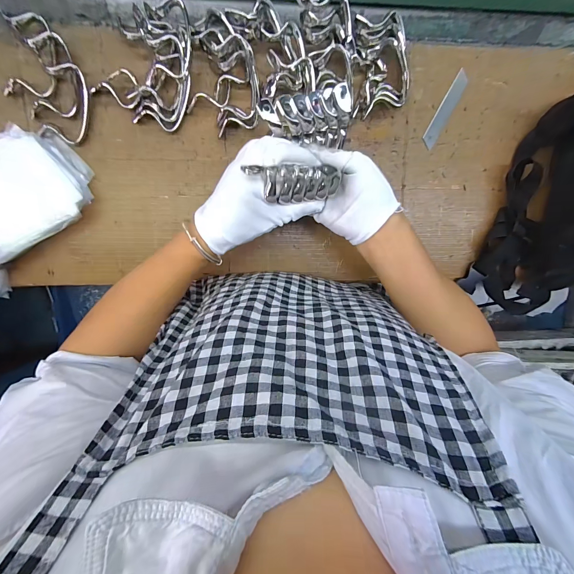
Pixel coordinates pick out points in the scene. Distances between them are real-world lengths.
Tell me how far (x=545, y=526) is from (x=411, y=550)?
78mm

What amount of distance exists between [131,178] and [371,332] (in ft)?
1.17

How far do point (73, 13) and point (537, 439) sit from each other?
0.61 meters

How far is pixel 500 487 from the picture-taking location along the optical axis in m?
0.15

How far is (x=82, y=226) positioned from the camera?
37.9 cm

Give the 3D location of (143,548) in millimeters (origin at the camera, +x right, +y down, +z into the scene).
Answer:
(-62, 114, 128)

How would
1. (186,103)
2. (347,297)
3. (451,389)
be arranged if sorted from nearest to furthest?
1. (451,389)
2. (347,297)
3. (186,103)

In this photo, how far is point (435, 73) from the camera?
1.234 feet

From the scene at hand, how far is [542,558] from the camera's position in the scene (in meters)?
0.13

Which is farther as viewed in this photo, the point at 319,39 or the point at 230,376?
the point at 319,39

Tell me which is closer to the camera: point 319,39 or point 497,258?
point 319,39

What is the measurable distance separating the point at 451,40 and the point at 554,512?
19.53 inches

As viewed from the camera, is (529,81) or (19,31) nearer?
(19,31)

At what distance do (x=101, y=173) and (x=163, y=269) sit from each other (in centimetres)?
17.8

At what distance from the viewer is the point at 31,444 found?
20.4 cm

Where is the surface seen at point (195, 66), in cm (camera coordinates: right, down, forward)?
(-11.5, -27.8, 36.1)

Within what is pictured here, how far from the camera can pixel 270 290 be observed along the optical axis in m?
0.30

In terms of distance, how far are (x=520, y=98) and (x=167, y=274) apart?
51.5 centimetres

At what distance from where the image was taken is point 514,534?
14.5 cm

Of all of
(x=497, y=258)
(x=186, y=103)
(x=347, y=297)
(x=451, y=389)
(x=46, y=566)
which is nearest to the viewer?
(x=46, y=566)

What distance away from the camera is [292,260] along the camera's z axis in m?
0.41

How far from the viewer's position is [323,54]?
337 millimetres

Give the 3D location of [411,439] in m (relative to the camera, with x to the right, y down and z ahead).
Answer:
(0.075, 0.092, 0.175)
